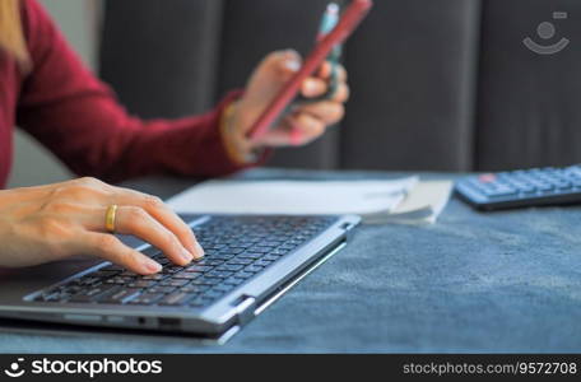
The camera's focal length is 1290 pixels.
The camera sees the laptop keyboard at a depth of 85 cm.
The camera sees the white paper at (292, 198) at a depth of 115 cm.
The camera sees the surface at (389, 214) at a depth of 105 cm.
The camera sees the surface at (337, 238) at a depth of 96 cm.
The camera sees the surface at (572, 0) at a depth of 107 cm.
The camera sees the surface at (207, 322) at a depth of 78 cm.
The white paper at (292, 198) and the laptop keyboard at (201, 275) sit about 31 cm from each other.
